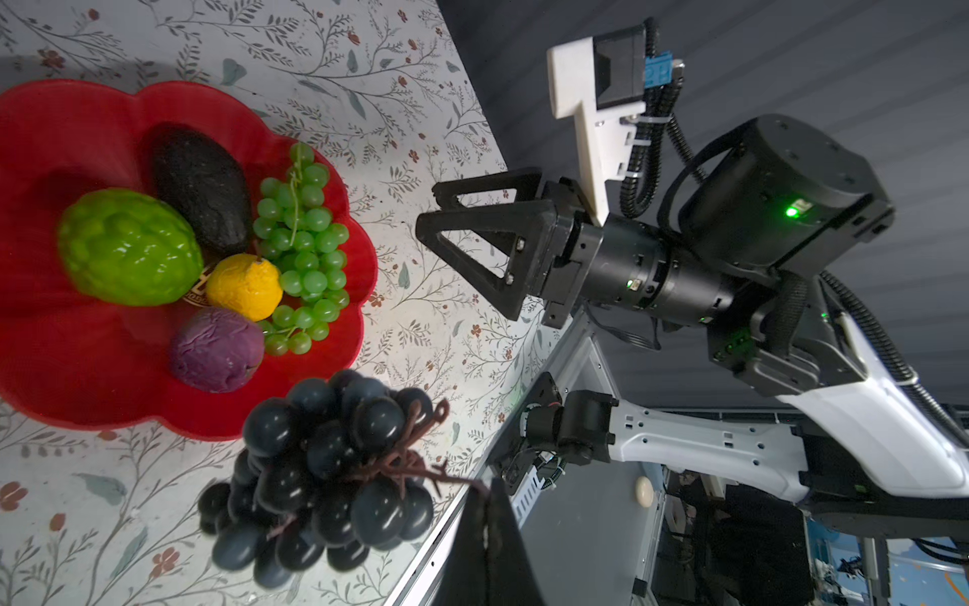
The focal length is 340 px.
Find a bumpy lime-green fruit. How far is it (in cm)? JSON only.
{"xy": [129, 251], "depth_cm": 21.0}
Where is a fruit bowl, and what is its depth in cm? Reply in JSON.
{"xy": [86, 375], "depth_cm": 21.6}
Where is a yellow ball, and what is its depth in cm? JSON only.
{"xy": [244, 289], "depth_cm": 26.5}
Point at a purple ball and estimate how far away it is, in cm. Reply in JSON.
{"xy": [217, 348], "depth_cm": 23.9}
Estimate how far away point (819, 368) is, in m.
0.212
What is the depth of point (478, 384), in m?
0.493
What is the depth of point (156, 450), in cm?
25.1
